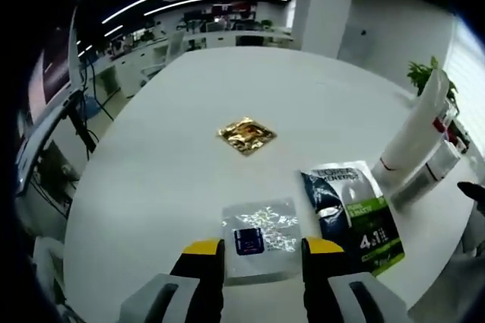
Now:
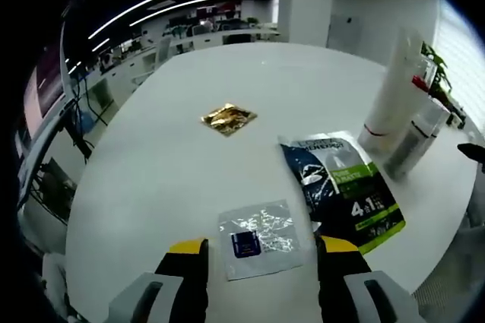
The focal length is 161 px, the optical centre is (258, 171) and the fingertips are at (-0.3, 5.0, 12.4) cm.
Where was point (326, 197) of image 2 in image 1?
[339, 229]
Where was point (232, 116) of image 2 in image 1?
[251, 133]
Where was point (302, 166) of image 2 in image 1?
[320, 196]
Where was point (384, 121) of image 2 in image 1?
[400, 158]
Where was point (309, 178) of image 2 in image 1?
[326, 210]
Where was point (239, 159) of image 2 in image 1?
[259, 184]
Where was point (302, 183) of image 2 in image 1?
[319, 214]
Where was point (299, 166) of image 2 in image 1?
[317, 196]
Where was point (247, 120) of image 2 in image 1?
[267, 139]
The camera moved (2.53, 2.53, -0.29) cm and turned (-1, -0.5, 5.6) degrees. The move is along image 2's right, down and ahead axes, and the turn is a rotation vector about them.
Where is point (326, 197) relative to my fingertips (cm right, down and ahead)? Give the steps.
Same point in image 1: (339, 229)
Lens distortion: too large to triangulate
Depth ≈ 14.8 cm
Right of the camera ≈ 6.7 cm
Down from the camera ≈ 2.6 cm
From the fingertips = (right, down, depth) − fingertips = (6.7, 2.6, 14.8) − (-0.3, 5.0, 12.4) = (7.0, -2.4, 2.4) cm
Would the fingertips close on that exact spot? no
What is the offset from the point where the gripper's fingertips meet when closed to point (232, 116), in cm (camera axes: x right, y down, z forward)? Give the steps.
Same point in image 1: (251, 133)
Lens distortion: small
Without the rotation = (251, 133) rotated by (1, 0.5, -5.6) degrees = (249, 131)
Disparity in x = 249 − 232 = 17 px
Pixels from centre = 249 − 258 = -9 px
Depth = (focal length × move right − pixels from centre × move ahead) / disparity = (161 × 2.53 − (-9) × (-0.29)) / 17 = (407.33 − 2.61) / 17 = 404.72 / 17 = 23.8 cm
Right of the camera ≈ -3.9 cm
Down from the camera ≈ -8.5 cm
From the fingertips = (right, down, depth) − fingertips = (-3.9, -8.5, 23.8) − (-0.3, 5.0, 12.4) = (-3.6, -13.5, 11.4) cm
Would the fingertips close on that exact spot? no
